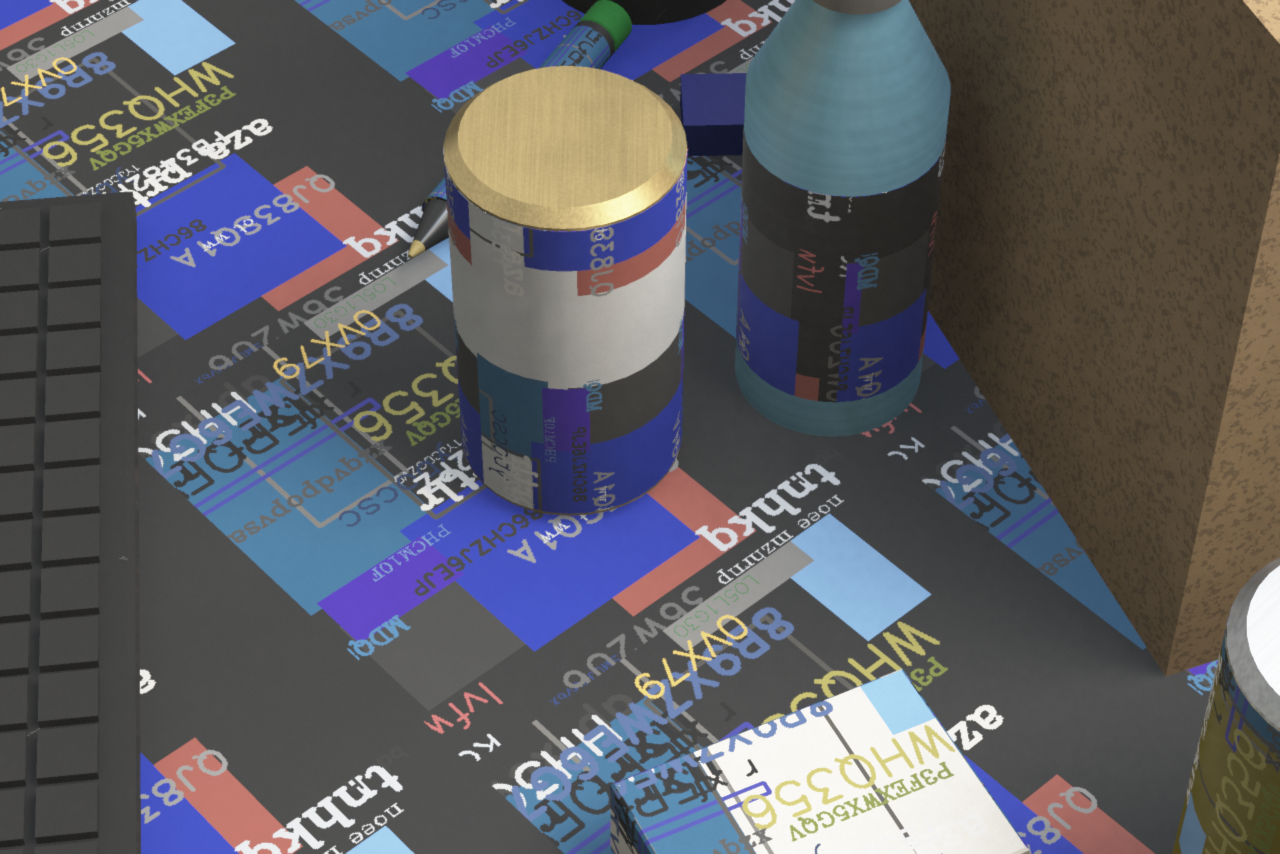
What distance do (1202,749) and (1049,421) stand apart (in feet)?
0.55

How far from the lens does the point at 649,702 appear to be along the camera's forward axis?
0.80m

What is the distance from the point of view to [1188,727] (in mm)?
792

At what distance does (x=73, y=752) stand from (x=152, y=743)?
0.03 meters

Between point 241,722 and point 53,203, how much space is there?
0.21 meters

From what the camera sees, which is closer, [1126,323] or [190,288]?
[1126,323]

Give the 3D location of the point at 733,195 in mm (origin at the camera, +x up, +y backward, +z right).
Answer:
(76, -941, 31)

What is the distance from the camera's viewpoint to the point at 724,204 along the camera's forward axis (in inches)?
36.93

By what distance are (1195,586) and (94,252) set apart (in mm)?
356

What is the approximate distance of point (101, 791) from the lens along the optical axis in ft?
2.49

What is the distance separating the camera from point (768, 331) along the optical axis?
84.6cm

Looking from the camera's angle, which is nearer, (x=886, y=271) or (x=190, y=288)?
(x=886, y=271)

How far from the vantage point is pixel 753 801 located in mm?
737

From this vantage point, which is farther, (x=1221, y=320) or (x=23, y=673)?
(x=23, y=673)

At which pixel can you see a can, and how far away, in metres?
[568, 287], 0.772 metres

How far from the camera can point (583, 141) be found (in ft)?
2.54

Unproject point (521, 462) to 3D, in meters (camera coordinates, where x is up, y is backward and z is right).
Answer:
(-0.010, -0.827, -0.034)

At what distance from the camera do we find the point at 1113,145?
2.445 feet
